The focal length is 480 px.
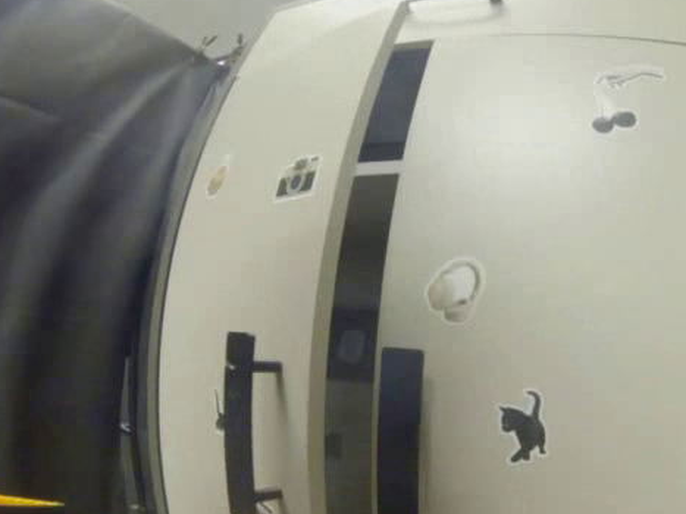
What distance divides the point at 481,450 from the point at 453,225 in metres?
0.192

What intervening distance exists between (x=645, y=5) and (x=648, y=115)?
0.625 feet

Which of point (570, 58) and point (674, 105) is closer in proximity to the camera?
point (674, 105)

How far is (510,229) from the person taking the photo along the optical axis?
0.333 m

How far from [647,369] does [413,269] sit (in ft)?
0.633

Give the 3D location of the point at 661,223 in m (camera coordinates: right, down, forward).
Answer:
(0.219, -0.036, 0.278)

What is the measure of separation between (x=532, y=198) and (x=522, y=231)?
0.101 ft

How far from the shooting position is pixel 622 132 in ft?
1.031

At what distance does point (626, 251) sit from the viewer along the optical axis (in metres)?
0.285

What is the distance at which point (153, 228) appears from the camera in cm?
79.9

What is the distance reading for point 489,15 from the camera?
44.4 cm

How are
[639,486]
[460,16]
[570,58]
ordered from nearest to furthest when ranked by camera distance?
[639,486] → [570,58] → [460,16]

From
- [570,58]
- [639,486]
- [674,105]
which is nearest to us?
[639,486]

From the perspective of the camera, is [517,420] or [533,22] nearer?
[517,420]

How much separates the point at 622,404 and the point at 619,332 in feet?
0.189

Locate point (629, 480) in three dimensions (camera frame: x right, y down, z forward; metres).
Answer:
(0.183, 0.171, 0.237)

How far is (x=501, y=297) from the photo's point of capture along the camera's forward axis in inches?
12.60

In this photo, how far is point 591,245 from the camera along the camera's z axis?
29.9 centimetres

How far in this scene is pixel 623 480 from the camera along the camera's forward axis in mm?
239

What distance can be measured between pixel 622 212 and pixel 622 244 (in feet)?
0.095

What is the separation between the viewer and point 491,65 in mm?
399

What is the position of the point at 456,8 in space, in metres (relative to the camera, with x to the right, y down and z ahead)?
(0.087, -0.324, 0.465)

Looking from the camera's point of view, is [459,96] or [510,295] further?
[459,96]
